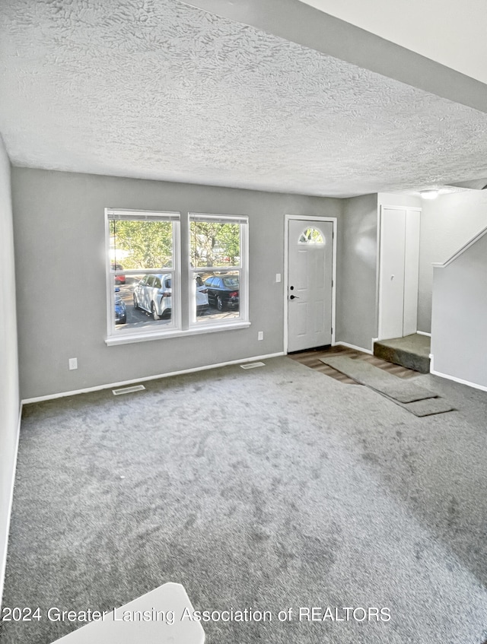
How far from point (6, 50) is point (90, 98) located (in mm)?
499

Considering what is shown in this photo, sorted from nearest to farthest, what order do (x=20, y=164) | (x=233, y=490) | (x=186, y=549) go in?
1. (x=186, y=549)
2. (x=233, y=490)
3. (x=20, y=164)

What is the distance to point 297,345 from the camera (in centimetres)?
580

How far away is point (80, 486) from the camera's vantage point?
2.54 metres

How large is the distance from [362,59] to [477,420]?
10.5 ft

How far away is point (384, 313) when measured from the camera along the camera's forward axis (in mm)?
5699

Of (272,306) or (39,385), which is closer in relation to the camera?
(39,385)

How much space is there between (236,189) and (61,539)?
4143 millimetres

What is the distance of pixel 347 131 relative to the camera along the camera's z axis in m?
2.55

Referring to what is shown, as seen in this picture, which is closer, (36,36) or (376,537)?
(36,36)

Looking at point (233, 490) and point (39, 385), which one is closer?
point (233, 490)

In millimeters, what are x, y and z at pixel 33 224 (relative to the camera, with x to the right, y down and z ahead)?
(-2063, -955, 3723)

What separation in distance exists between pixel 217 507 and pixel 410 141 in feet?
9.45

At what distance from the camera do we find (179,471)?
272 cm

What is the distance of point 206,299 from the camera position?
16.3ft

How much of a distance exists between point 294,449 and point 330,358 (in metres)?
2.65

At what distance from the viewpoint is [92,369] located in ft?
13.8

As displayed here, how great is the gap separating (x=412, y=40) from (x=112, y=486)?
9.76 ft

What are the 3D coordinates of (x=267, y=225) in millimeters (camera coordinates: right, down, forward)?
(330, -1330, 5223)

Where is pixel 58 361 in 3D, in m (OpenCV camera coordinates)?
(-1.95, 0.42, 4.00)

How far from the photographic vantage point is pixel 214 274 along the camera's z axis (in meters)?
4.95

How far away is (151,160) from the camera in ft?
11.0

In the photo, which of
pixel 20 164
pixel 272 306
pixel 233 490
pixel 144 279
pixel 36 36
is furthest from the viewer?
pixel 272 306
